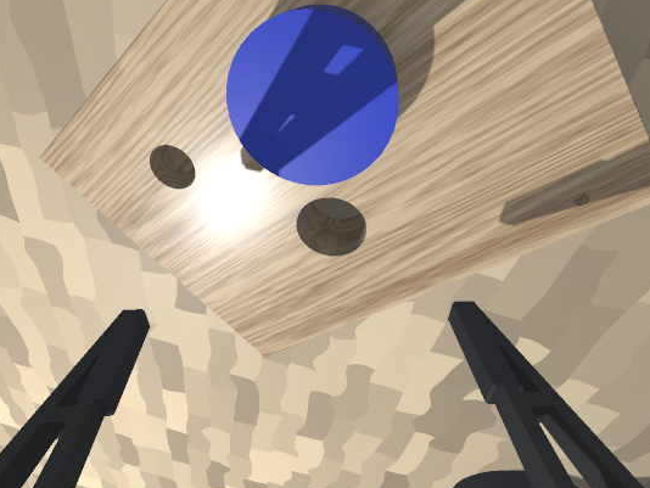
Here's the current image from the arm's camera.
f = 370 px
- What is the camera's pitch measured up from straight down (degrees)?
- 38°
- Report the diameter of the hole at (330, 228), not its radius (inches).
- 1in
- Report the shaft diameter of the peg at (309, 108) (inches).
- 2in
